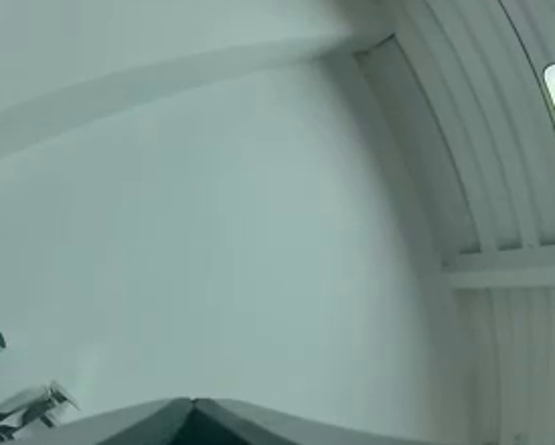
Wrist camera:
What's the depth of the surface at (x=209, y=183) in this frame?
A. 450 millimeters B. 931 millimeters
B.
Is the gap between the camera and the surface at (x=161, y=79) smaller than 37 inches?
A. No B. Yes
B.
